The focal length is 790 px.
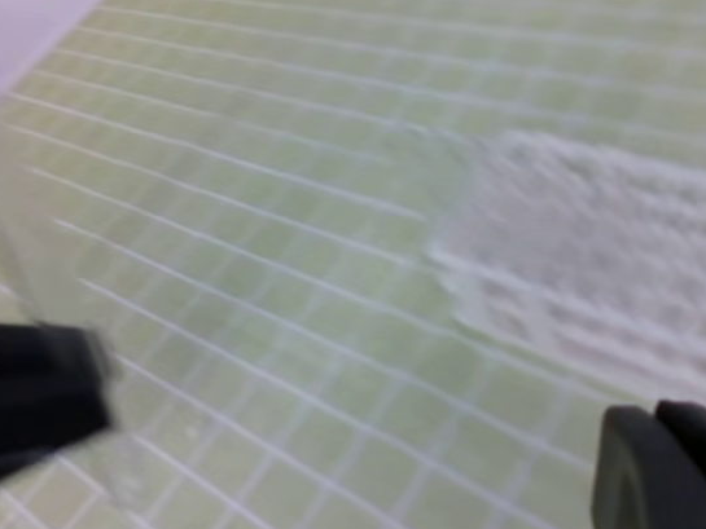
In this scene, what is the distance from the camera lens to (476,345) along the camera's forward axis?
1.591 feet

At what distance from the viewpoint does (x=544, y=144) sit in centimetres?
57.7

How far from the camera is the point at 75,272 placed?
0.666m

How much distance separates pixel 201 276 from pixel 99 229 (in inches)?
5.48

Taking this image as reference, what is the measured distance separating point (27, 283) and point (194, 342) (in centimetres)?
20.0

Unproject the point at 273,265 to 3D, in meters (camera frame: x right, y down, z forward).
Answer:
(-0.059, 0.001, 0.591)

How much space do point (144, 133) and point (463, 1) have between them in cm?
32.3

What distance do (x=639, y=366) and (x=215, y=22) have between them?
0.619 m

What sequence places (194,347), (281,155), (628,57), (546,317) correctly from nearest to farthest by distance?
(546,317), (194,347), (628,57), (281,155)

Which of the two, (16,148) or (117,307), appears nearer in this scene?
(117,307)

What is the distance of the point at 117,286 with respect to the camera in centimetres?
63.5

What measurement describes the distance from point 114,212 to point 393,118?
0.850 feet

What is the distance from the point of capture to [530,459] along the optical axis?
426 millimetres

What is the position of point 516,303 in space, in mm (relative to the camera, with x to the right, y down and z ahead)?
(100, 24, 482)

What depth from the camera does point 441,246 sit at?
54.7 cm

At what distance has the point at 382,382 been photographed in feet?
1.611

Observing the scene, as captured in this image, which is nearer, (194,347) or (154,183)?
(194,347)

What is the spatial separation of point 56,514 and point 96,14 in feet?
2.206

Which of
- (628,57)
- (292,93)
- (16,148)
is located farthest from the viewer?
(16,148)

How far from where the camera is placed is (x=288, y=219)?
2.032ft

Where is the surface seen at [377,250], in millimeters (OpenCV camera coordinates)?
(18, -10, 565)

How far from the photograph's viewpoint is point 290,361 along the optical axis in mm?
526

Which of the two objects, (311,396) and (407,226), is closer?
(311,396)
